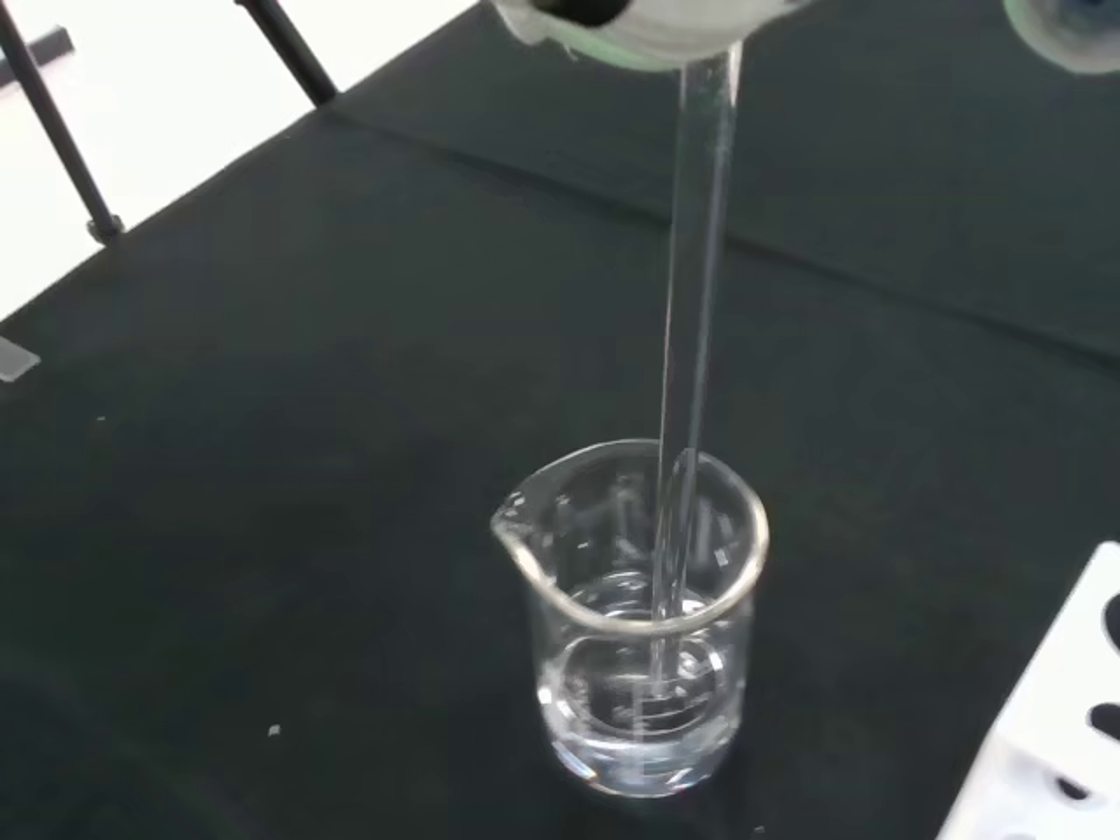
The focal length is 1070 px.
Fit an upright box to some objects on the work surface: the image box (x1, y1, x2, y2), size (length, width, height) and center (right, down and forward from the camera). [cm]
clear glass beaker: [492, 439, 768, 798]; [6.6, 6.5, 9.9]; [2.2, 6.2, 32.0] cm

